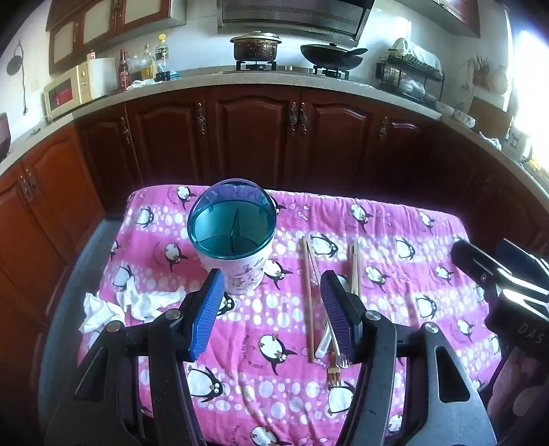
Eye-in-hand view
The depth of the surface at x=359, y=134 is 34 in.
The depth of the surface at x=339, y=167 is 39 in.
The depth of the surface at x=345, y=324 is 3 in.
